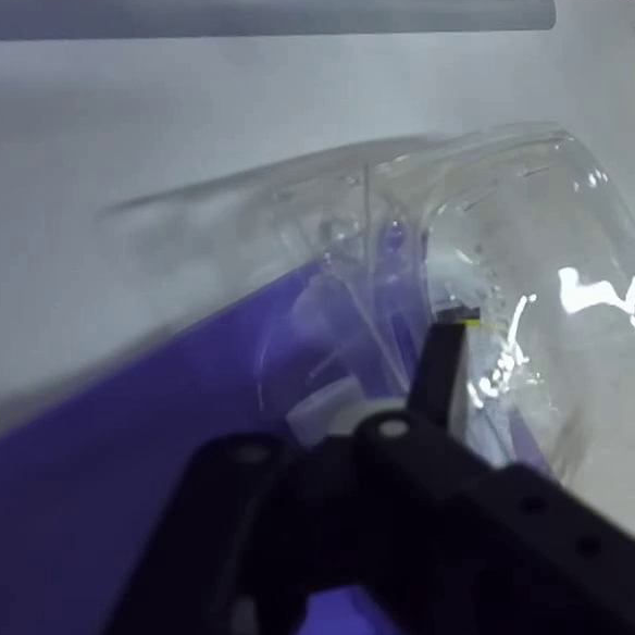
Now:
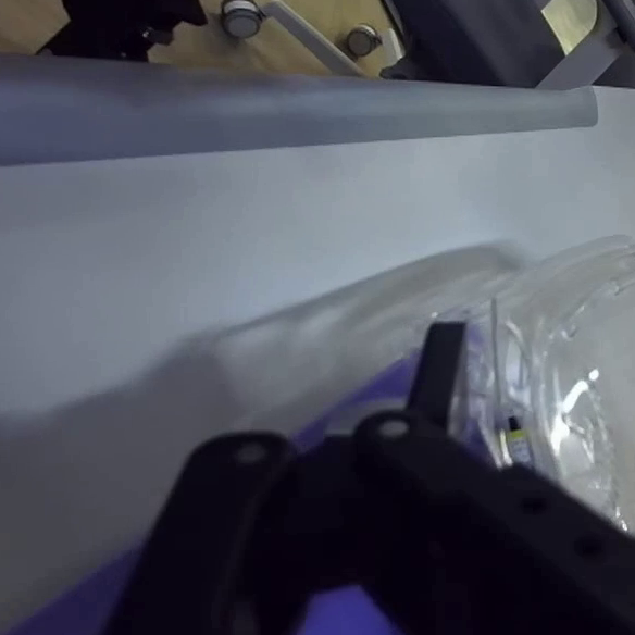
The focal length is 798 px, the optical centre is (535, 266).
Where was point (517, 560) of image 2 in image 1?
on the gripper
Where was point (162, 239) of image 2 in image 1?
[71, 122]
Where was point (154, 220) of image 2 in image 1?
[62, 103]
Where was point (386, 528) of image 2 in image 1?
on the gripper
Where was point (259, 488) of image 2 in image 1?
on the gripper
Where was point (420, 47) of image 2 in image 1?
out of view
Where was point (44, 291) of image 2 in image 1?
out of view
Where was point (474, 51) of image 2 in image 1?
out of view
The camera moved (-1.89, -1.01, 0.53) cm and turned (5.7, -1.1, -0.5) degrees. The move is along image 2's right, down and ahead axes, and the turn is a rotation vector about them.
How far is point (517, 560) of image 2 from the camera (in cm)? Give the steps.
Same point in image 1: it moves with the camera, so can't triangulate
Depth ≈ 8.4 cm
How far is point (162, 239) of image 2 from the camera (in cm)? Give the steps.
Same point in image 1: (71, 122)
Lens distortion: small
Without the rotation = (71, 122) rotated by (-5.7, 1.1, 0.5) degrees = (98, 200)
Disparity in x = 98 − 162 = -64 px
Pixels from centre = 98 − 535 = -437 px
Depth = (focal length × move right − pixels from centre × move ahead) / disparity = (798 × (-1.89) − (-437) × 0.53) / (-64) = (-1508.22 − (-231.61)) / (-64) = -1276.61 / (-64) = 19.9 cm
